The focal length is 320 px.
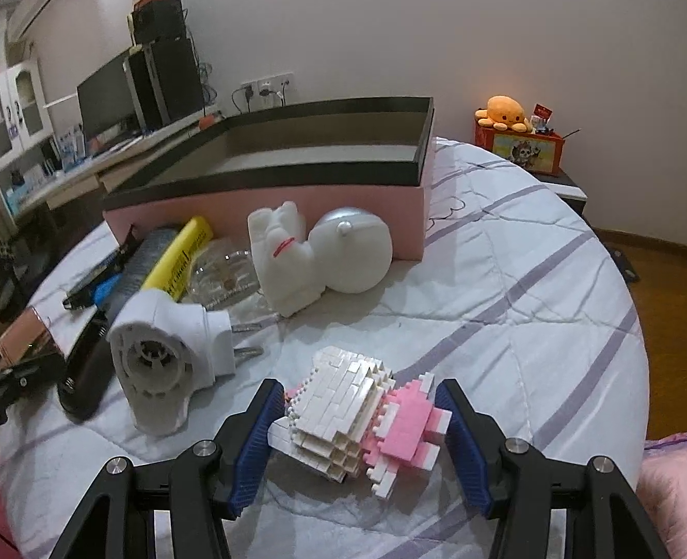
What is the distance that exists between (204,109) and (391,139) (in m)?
1.145

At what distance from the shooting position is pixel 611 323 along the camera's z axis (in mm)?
119

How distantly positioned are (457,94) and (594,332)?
4.089 ft

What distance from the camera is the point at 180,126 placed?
3.251 ft

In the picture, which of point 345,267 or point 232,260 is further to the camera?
point 232,260

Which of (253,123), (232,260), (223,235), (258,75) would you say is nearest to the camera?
(232,260)

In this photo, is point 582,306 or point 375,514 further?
point 582,306

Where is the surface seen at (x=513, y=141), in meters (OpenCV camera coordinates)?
(0.587, -0.499, 0.933)

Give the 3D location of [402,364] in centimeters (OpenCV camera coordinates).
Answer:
(2.4, 3.4, 12.4)

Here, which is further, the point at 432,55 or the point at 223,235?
the point at 432,55

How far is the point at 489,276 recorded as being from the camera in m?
0.158

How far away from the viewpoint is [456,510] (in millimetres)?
76

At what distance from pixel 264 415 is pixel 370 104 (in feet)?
1.143

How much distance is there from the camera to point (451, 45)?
3.016 feet

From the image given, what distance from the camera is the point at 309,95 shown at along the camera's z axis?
3.805ft

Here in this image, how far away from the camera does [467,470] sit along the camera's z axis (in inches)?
2.77

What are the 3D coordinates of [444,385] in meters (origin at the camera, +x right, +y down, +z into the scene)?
(0.033, 0.035, 0.098)

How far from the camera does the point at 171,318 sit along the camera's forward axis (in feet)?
0.380

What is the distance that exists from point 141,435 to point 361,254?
13.2 centimetres

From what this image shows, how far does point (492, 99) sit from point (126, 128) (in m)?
1.669

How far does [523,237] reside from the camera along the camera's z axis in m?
0.181

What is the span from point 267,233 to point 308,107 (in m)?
0.283

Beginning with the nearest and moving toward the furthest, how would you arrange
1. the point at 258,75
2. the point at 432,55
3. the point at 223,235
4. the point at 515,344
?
1. the point at 515,344
2. the point at 223,235
3. the point at 432,55
4. the point at 258,75
